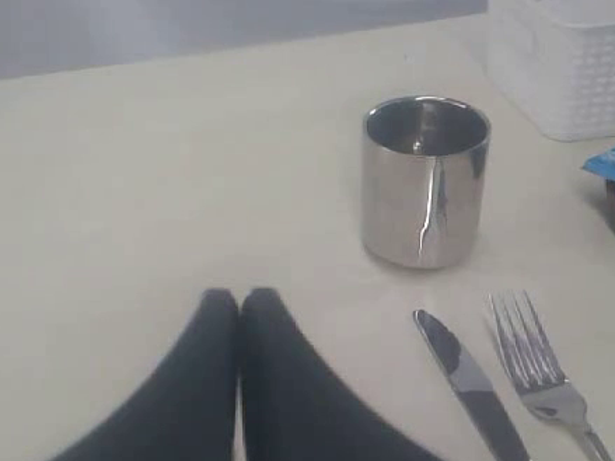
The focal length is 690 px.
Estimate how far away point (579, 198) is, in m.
0.43
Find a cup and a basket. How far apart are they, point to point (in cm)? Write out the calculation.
Cup: at (427, 180), depth ≈ 34.2 cm
Basket: at (597, 34), depth ≈ 42.5 cm
Offset in the image plane ≈ 15.2 cm
Depth offset = 42.5 - 34.2 = 8.3 cm
Straight-line distance = √(offset in the image plane² + depth offset²) = √(15.2² + 8.3²) = 17.3 cm
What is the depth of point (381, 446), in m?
0.07
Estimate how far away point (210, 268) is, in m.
0.40
